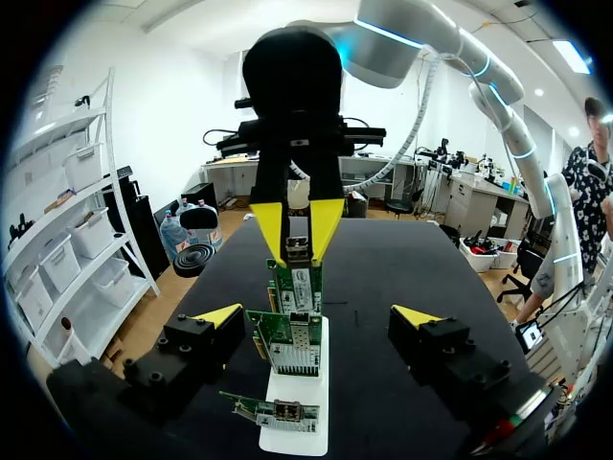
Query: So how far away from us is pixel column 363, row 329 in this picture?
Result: 0.30 meters
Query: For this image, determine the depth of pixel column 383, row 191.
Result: 2.88 meters
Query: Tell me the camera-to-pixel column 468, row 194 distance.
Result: 1.45 meters
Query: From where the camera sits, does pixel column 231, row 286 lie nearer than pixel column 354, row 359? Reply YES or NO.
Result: NO
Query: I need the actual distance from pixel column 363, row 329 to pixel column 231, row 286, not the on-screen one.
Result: 0.27 meters
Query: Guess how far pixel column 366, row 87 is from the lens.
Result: 2.27 meters
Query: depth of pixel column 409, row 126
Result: 2.44 meters
